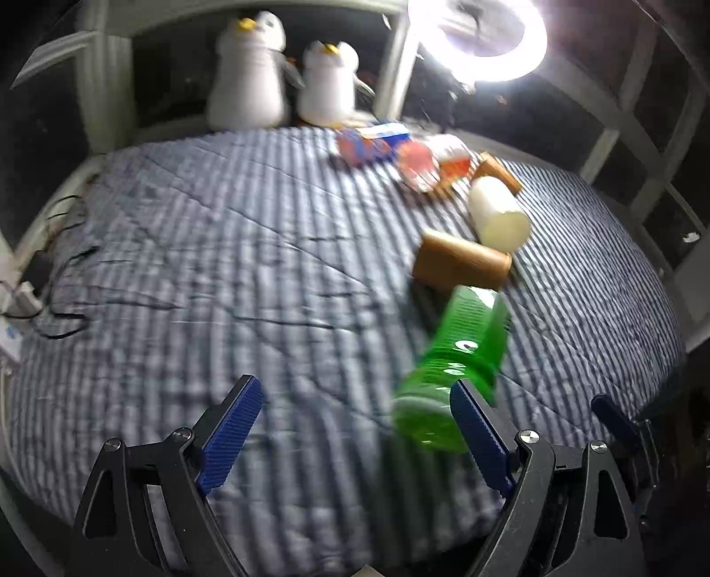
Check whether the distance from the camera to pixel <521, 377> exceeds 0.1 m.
Yes

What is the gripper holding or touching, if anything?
The gripper doesn't appear to be holding anything, though its right finger overlaps the green container in the view.

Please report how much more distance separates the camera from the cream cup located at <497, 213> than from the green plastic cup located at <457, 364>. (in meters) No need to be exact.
Approximately 0.13 m.

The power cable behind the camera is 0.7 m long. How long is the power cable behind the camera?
The power cable behind the camera is 0.7 m long.

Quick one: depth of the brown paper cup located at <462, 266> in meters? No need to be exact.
0.23 m, roughly.

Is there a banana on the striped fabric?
No, there is no banana on the striped fabric.

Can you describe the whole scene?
A surface covered with striped, quilted fabric holds several containers lying on their sides, including green, brown and cream ones. Two penguin figures stand at the back near a bright ring light. Two dark gripper fingers with blue pads reach in from the bottom of the view.

